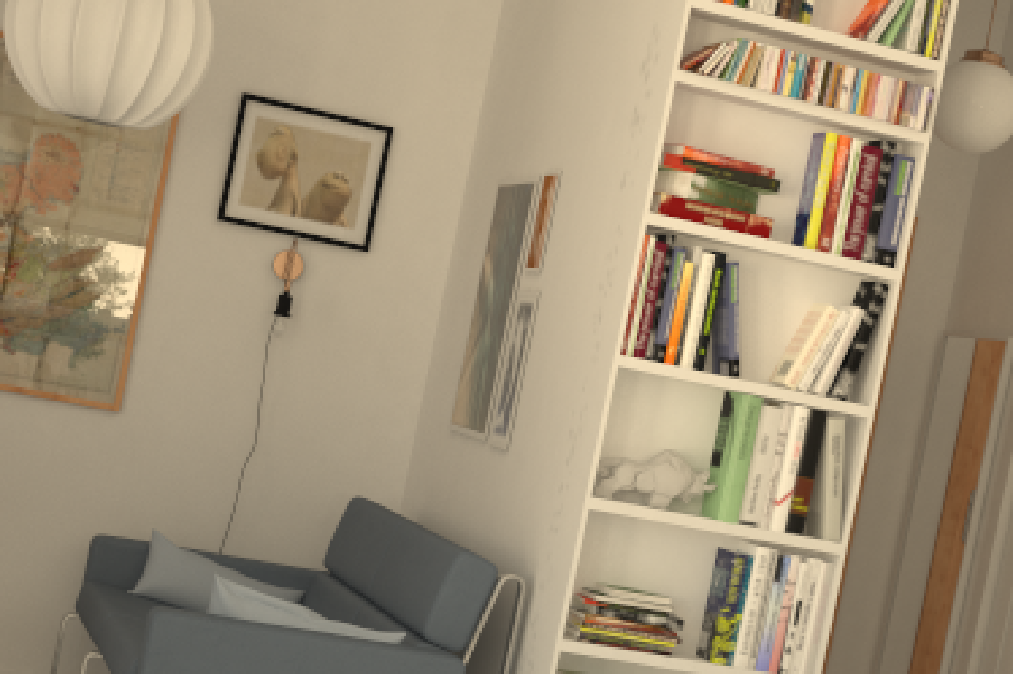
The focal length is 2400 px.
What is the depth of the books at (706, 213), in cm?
603.8
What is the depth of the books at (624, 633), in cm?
607.1
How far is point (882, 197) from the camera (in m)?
6.17
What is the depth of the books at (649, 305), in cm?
600.1
